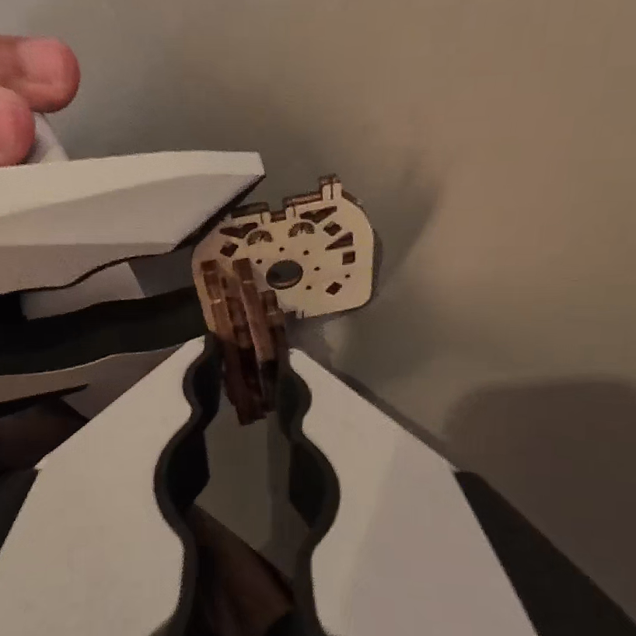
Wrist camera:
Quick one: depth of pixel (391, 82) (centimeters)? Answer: 17.0 centimeters
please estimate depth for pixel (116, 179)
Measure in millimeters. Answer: 129 millimeters
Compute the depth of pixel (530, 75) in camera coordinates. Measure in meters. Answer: 0.152 meters
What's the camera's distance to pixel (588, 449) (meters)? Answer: 0.148 meters
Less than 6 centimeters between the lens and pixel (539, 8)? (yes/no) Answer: No
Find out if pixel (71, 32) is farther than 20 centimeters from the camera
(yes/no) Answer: Yes
